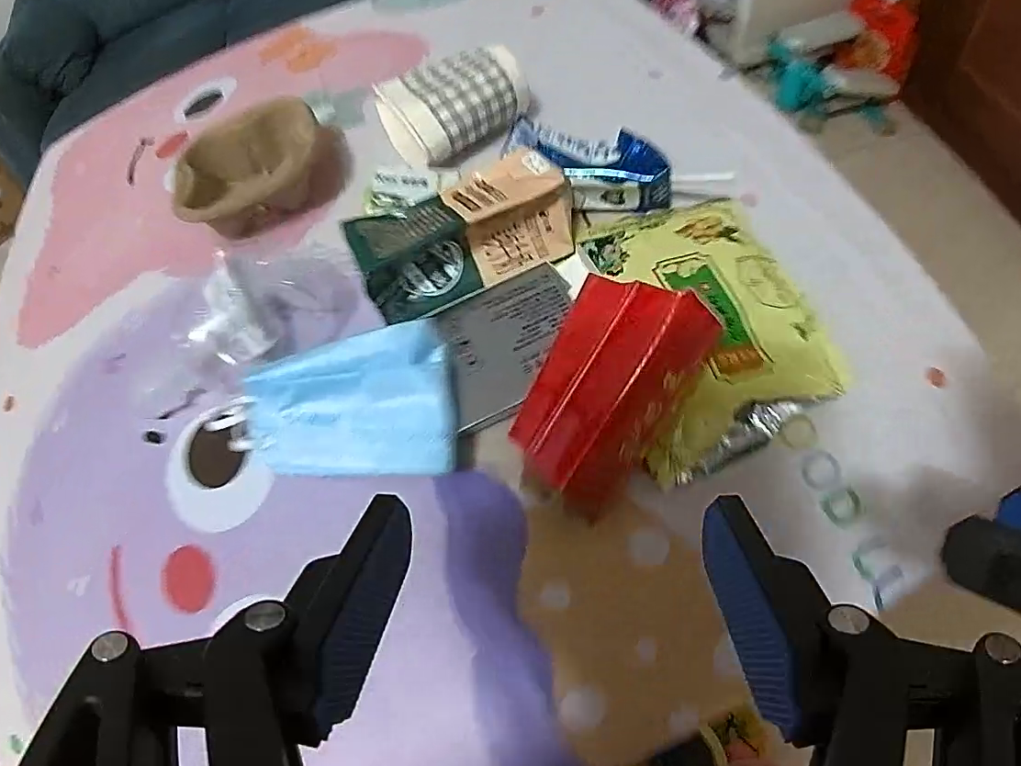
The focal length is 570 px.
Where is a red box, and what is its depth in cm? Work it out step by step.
Location: (614, 377)
Endpoints: (548, 492), (664, 289)
Apparent size = √((664 - 548)² + (492 - 289)²) = 234 px
Physical size ≈ 8.2 cm
Depth = focal length · physical size / apparent size = 570 · 8.2 / 234 = 20.0 cm
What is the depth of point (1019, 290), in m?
1.132
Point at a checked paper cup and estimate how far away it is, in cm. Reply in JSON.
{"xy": [456, 101], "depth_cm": 30.9}
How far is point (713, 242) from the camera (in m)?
0.284
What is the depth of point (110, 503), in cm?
23.0
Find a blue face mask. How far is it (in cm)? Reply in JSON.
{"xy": [360, 406], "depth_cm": 21.7}
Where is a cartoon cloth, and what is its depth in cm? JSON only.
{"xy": [121, 478], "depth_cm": 23.7}
